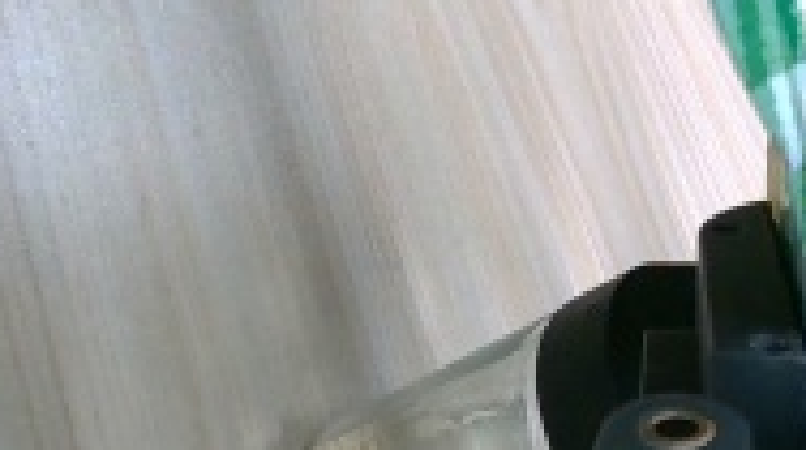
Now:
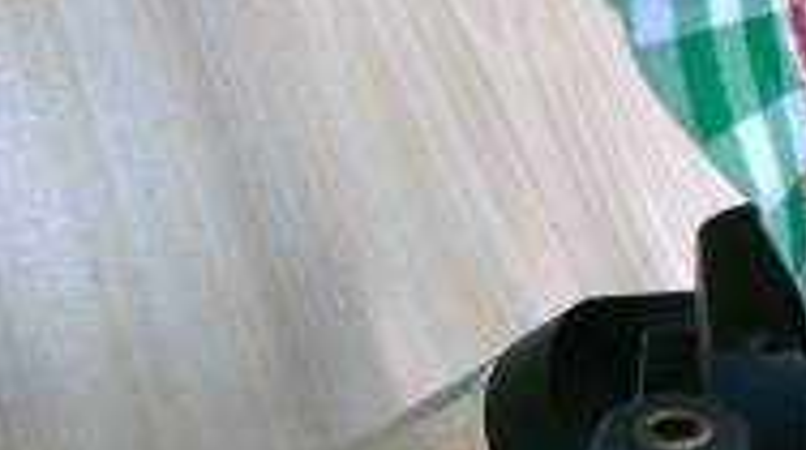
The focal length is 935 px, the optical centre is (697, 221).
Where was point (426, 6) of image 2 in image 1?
out of view
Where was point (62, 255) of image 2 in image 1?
[111, 188]
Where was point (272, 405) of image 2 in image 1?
[309, 351]
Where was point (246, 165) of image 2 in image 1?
[292, 110]
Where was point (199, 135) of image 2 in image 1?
[247, 77]
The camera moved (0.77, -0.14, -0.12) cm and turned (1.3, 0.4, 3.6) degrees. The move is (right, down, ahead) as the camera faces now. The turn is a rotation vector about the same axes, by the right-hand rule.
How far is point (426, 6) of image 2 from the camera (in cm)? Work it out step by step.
In image 1: out of view, so can't triangulate
Depth ≈ 28.0 cm
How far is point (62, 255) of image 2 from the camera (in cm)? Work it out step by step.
In image 1: (111, 188)
Lens distortion: small
Without the rotation = (111, 188) rotated by (-1.3, -0.4, -3.6) degrees = (102, 246)
Disparity in x = 102 − 62 = 40 px
Pixels from centre = 102 − 697 = -595 px
Depth = (focal length × move right − pixels from centre × move ahead) / disparity = (935 × 0.77 − (-595) × (-0.12)) / 40 = (719.95 − 71.4) / 40 = 648.55 / 40 = 16.2 cm
